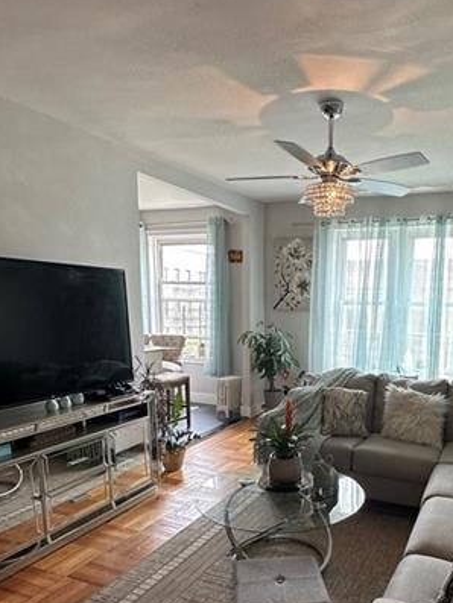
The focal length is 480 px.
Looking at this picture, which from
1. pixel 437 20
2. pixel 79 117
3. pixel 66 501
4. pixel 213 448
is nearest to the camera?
pixel 437 20

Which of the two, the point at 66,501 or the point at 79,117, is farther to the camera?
the point at 79,117

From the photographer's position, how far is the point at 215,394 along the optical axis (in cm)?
642

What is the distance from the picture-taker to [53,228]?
3565 millimetres

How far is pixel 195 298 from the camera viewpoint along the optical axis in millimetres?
6893

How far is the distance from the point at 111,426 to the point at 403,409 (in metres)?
2.03

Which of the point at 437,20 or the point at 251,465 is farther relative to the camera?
the point at 251,465

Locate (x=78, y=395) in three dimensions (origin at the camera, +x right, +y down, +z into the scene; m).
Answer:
(-0.92, 0.64, 3.26)

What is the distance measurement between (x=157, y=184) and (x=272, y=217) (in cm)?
163

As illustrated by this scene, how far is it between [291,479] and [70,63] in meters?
2.32

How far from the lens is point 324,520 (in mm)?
2185

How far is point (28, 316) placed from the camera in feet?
9.79

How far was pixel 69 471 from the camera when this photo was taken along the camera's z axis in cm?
297

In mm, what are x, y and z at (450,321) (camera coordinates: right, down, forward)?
(2384, 211, 4860)

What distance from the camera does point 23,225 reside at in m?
3.37

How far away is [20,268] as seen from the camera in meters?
2.99

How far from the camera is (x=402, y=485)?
295cm

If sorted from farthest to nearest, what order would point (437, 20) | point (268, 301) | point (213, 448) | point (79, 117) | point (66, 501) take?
1. point (268, 301)
2. point (213, 448)
3. point (79, 117)
4. point (66, 501)
5. point (437, 20)

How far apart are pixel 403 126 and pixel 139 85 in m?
1.63

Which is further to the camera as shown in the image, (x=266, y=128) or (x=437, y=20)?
(x=266, y=128)

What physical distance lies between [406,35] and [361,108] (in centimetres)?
81

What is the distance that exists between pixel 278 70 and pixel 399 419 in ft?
7.51

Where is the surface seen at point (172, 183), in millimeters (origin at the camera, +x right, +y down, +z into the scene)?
(-418, -980, 4682)
